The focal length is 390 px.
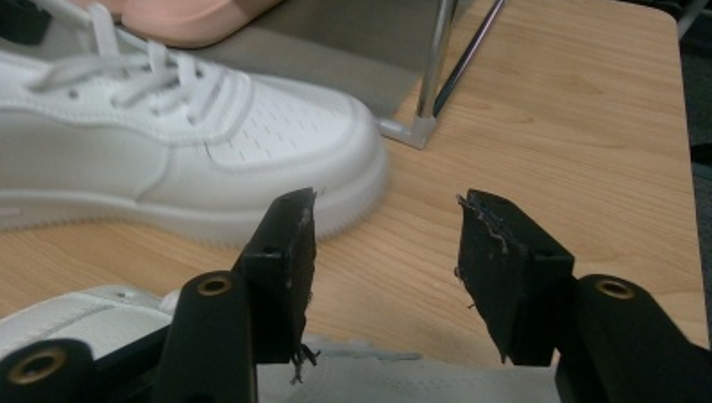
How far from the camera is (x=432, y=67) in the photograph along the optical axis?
23.0 centimetres

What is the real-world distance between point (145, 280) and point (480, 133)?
0.767 feet

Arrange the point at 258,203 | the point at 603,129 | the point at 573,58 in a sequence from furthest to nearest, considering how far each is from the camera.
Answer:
the point at 573,58, the point at 603,129, the point at 258,203

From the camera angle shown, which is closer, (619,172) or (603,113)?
(619,172)

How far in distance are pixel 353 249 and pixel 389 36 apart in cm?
22.6

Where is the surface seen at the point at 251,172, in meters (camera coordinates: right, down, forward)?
(-0.053, -0.014, 0.195)

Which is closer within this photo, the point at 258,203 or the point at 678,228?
the point at 258,203

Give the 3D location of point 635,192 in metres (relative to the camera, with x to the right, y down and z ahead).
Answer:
(0.180, -0.006, 0.251)

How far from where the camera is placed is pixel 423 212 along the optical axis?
235mm

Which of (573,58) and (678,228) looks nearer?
(678,228)

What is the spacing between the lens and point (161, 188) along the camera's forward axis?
200 mm

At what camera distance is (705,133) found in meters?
1.213

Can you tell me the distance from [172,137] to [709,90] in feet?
5.874

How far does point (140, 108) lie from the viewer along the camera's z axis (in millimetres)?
197

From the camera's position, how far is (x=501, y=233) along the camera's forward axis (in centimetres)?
8.3

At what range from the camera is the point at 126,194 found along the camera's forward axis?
208mm

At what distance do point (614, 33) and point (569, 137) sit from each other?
0.182 metres

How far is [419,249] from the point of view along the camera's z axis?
219mm

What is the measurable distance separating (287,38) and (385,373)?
0.294 metres

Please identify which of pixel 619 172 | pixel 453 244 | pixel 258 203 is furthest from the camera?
pixel 619 172

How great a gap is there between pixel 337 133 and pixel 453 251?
0.092 m

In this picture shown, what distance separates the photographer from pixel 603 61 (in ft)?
1.145

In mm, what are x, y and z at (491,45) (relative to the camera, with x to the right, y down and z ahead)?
(124, -143, 358)
